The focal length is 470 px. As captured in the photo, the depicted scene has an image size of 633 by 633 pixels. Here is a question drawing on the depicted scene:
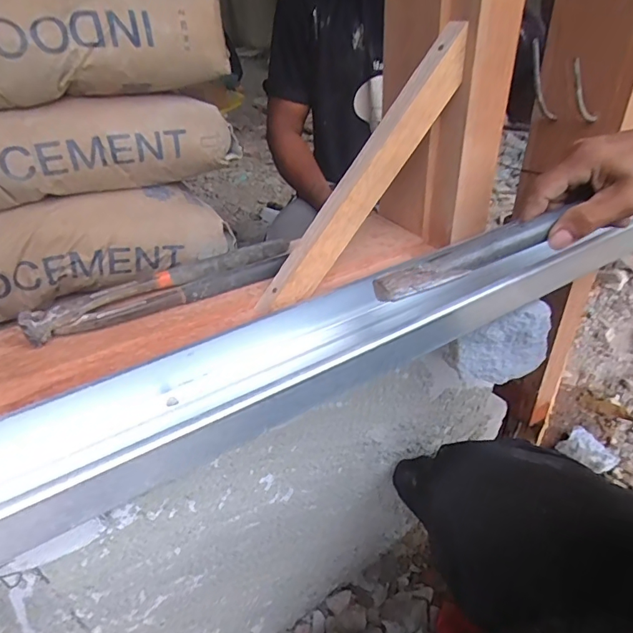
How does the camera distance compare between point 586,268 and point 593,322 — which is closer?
point 586,268

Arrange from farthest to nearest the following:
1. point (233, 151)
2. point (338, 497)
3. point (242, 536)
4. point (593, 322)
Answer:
point (593, 322) → point (233, 151) → point (338, 497) → point (242, 536)

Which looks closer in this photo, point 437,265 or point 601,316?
point 437,265

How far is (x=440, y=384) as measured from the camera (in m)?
0.566

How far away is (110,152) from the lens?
0.652 metres

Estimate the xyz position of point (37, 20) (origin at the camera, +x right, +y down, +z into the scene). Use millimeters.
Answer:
(-323, -342, 546)

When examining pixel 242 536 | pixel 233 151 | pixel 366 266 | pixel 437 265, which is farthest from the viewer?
pixel 233 151

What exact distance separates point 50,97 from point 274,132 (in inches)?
19.12

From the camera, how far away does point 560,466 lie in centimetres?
47.8

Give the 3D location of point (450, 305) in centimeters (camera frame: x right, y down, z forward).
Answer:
(10.2, -0.8, 36.0)

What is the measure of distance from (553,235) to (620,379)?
0.817 meters

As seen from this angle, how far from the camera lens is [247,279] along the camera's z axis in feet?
1.277

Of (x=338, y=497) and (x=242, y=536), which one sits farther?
(x=338, y=497)

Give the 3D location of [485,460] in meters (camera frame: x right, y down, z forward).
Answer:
(0.170, 0.145, 0.475)

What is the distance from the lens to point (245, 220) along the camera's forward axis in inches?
68.07

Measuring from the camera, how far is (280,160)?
980mm

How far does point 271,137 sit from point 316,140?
9.8 cm

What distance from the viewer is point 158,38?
1.988 feet

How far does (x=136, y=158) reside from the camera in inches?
26.47

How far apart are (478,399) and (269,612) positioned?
1.279ft

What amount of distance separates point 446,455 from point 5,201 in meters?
0.636

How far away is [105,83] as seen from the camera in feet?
2.024

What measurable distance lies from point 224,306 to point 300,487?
239mm
